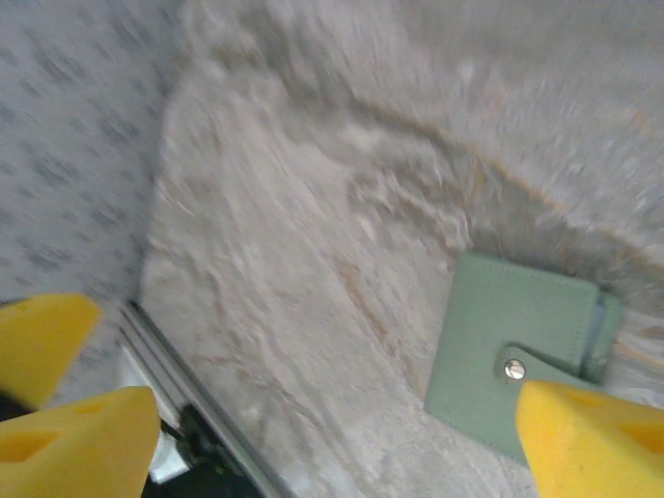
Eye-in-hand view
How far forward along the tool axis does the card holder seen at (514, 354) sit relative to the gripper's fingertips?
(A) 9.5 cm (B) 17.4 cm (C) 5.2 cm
(A) 9.5 cm
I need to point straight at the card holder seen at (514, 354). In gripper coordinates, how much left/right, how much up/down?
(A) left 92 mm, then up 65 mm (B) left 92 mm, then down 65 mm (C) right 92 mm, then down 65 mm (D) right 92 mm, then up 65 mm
(C) right 92 mm, then down 65 mm
